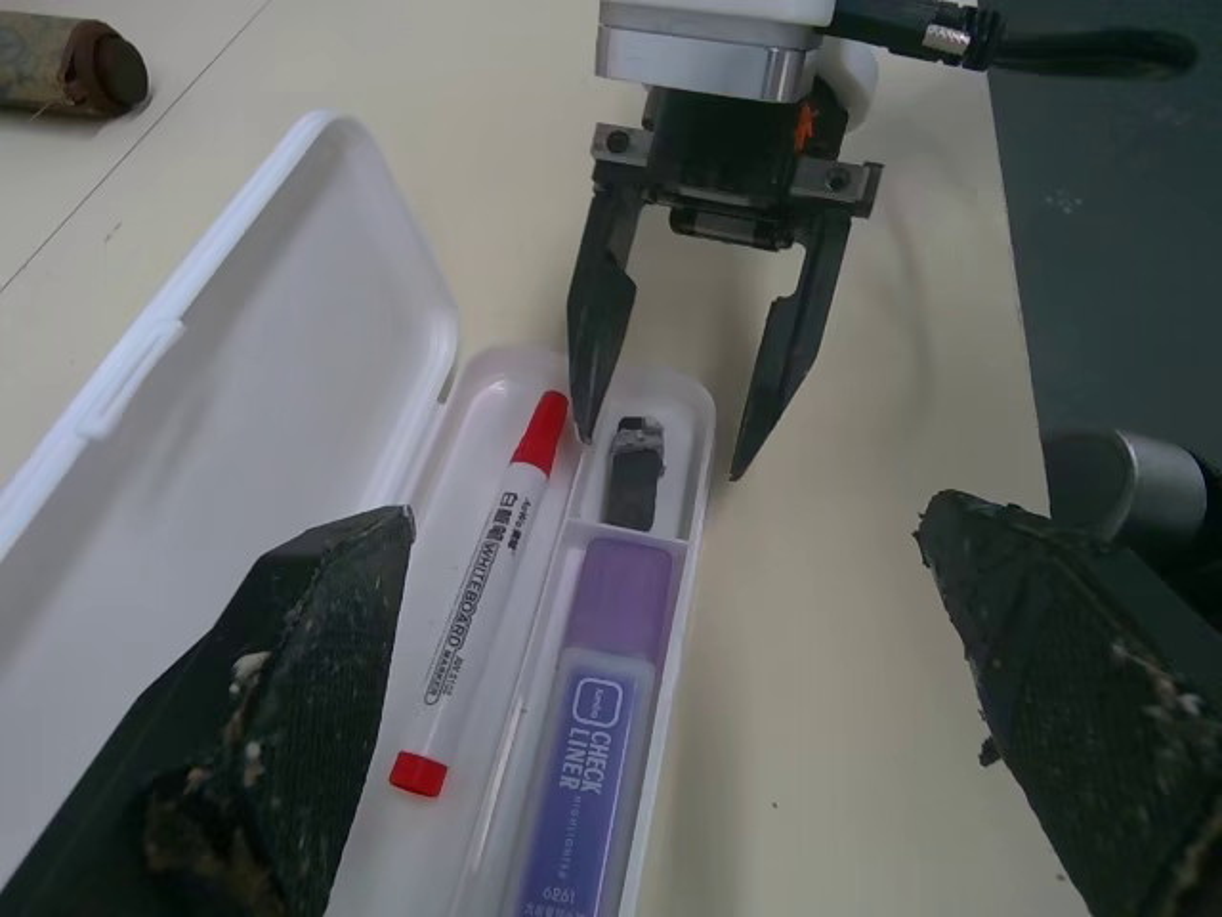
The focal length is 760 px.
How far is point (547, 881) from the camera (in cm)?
16.7
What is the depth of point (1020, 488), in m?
0.24
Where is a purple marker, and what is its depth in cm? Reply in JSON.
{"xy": [569, 864], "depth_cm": 16.9}
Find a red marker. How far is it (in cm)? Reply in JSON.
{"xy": [464, 648], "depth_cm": 20.9}
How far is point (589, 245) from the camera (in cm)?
22.0
